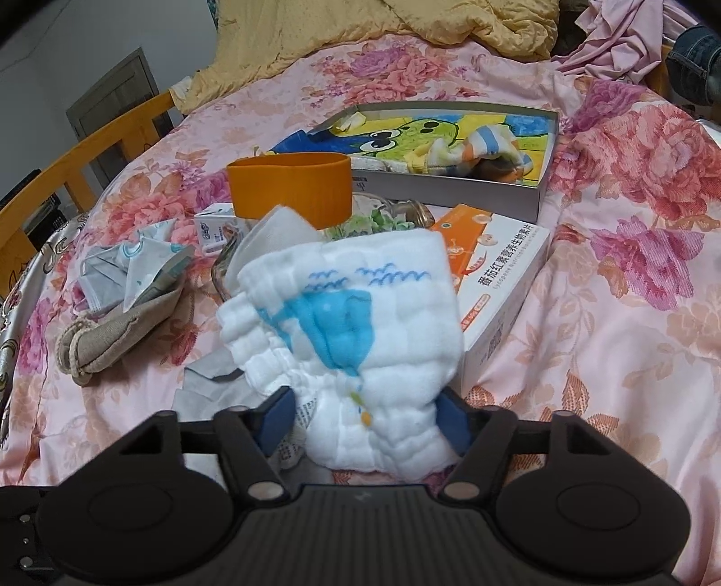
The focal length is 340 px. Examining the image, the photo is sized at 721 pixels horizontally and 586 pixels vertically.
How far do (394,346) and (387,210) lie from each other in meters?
0.152

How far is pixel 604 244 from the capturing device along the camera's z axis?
205 mm

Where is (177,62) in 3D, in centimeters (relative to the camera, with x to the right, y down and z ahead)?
(-89.5, -118.9, 106.0)

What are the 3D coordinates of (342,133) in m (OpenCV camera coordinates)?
(-0.038, -0.295, 0.495)

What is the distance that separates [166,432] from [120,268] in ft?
0.872

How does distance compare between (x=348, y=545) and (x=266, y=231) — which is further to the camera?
(x=266, y=231)

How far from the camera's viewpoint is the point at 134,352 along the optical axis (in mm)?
224

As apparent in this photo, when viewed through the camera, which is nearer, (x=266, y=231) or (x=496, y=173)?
(x=266, y=231)

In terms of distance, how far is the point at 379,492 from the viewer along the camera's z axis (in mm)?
56

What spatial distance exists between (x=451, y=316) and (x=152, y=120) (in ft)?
3.331

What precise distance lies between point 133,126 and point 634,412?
972mm

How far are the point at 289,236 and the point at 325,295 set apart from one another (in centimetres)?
3.4

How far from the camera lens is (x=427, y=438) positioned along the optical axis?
120mm

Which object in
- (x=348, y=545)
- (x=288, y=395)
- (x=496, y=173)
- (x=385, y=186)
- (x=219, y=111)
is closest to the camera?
(x=348, y=545)

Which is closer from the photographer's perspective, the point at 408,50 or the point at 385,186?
the point at 385,186

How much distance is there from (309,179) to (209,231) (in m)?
0.175

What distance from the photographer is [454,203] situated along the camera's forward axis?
280 millimetres

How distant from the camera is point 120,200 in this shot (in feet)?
1.224

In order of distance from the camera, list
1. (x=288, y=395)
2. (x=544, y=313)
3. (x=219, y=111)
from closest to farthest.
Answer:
(x=288, y=395), (x=544, y=313), (x=219, y=111)

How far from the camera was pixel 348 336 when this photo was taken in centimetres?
12.5

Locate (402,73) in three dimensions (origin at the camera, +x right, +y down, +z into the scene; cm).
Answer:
(7.9, -50.5, 57.2)

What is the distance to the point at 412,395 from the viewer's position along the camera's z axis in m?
0.119

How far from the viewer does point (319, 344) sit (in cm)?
13.0
